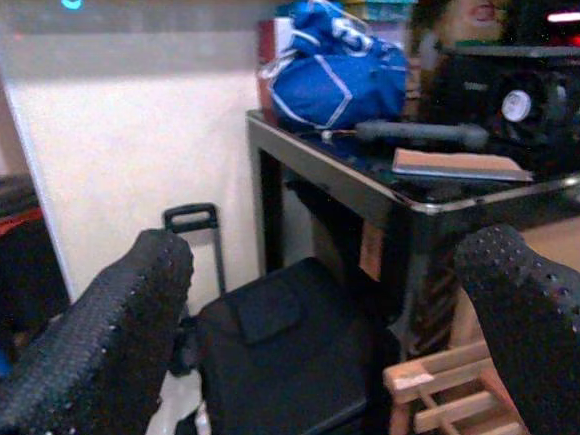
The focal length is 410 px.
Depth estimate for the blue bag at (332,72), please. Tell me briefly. Somewhere near 72.6 cm.
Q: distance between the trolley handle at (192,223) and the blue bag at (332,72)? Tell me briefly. 51.0 cm or so.
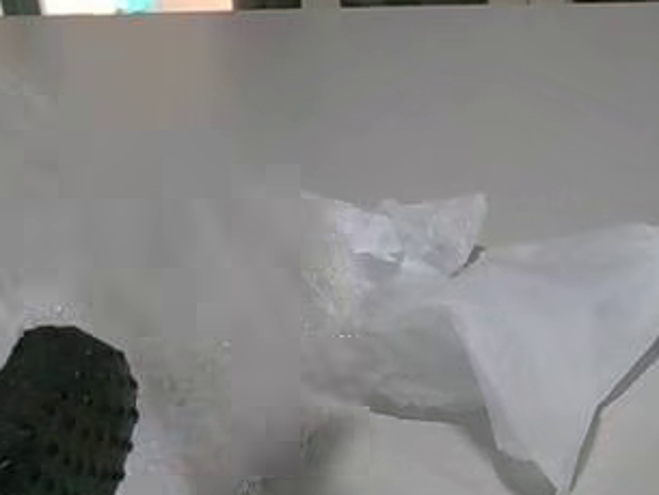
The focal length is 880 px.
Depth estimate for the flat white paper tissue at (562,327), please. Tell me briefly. Somewhere near 19.3 cm.
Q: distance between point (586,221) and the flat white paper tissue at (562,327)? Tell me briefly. 10.5 cm or so.
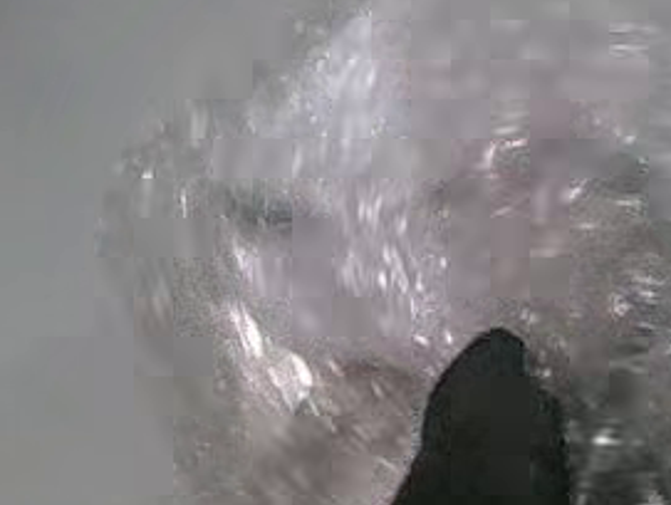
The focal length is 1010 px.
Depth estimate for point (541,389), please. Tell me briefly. Somewhere near 8.2 cm.
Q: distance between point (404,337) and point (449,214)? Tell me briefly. 1.6 cm or so.
